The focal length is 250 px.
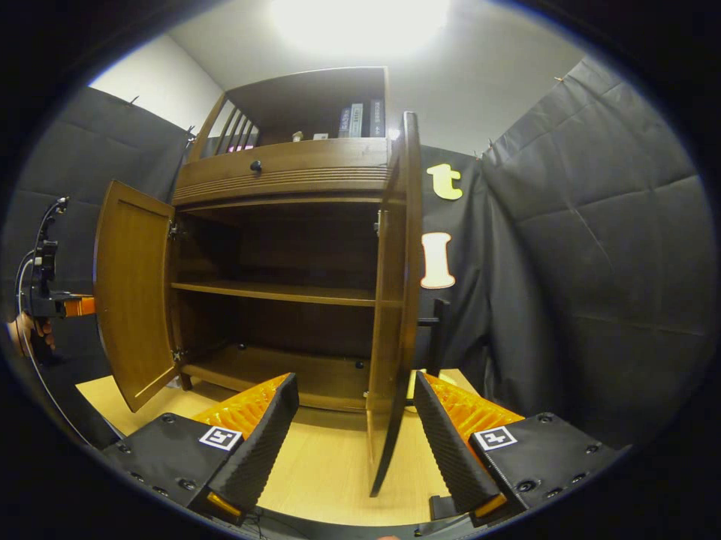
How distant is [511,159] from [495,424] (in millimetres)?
1250

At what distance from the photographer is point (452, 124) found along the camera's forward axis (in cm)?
133.8

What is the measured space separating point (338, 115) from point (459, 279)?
1046 mm

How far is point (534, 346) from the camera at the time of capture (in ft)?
2.338

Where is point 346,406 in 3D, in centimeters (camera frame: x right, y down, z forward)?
(-3.0, 34.5, 45.6)

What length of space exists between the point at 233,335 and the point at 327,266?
18.00 inches

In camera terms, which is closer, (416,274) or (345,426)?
(416,274)

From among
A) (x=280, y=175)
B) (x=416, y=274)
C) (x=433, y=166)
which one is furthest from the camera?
(x=433, y=166)

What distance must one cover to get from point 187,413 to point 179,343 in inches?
8.68

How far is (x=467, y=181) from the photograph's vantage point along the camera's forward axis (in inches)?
49.92

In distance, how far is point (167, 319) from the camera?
46.3 cm

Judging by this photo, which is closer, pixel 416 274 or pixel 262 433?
pixel 262 433

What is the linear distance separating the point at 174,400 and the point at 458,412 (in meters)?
0.734

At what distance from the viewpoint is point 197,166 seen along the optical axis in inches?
18.58

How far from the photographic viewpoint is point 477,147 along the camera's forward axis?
1322 mm

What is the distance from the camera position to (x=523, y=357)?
0.756 meters

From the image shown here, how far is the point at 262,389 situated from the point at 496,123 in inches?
82.08

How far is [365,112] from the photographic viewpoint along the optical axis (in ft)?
1.965

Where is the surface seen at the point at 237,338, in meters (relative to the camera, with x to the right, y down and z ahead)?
(-0.463, 0.292, 0.792)

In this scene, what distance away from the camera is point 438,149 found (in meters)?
1.320

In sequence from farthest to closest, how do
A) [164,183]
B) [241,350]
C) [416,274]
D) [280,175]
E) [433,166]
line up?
[433,166] > [164,183] > [241,350] > [280,175] > [416,274]

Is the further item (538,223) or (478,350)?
(478,350)

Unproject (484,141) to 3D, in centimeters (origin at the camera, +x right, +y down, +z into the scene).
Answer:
(87.3, -103.2, 130.5)
